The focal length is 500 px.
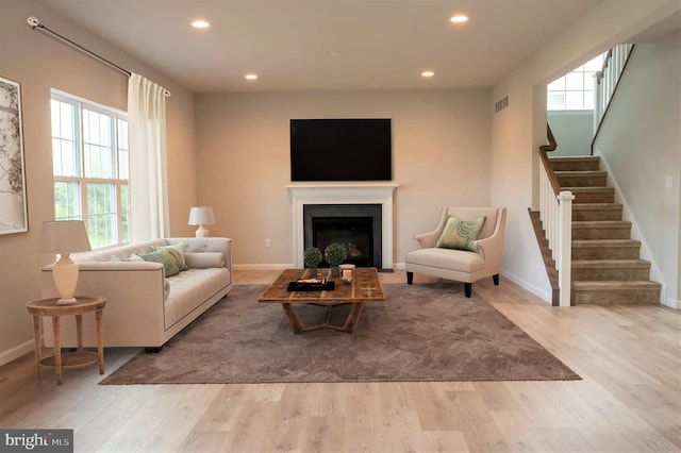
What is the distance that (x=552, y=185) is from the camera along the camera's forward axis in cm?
519

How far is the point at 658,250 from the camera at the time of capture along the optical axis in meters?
5.06

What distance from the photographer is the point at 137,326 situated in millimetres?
3467

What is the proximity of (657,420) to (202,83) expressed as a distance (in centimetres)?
616

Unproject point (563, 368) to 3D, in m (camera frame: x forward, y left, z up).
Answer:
(3.16, -1.42, -0.91)

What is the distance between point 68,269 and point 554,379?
122 inches

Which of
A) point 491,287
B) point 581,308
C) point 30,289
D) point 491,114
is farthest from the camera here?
point 491,114

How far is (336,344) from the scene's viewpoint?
3.73 m

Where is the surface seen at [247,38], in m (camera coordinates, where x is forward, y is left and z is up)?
(4.79, 0.90, 1.82)

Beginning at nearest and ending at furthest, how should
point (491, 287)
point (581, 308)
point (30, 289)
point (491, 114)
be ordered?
point (30, 289), point (581, 308), point (491, 287), point (491, 114)

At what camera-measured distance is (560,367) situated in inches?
125

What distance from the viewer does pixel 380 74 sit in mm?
6320

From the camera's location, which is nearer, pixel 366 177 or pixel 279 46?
pixel 279 46

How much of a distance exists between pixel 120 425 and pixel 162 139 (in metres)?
4.04

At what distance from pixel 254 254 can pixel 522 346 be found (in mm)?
4728

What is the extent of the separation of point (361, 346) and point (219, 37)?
10.5 ft

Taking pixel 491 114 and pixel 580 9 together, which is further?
pixel 491 114

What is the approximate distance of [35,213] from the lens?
3.77m

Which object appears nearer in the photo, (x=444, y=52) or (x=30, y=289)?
(x=30, y=289)

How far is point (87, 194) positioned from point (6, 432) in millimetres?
2742

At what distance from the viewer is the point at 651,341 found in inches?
146

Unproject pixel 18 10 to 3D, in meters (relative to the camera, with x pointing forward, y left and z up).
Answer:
(3.57, 2.32, 1.56)

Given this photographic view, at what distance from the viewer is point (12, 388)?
9.62 ft
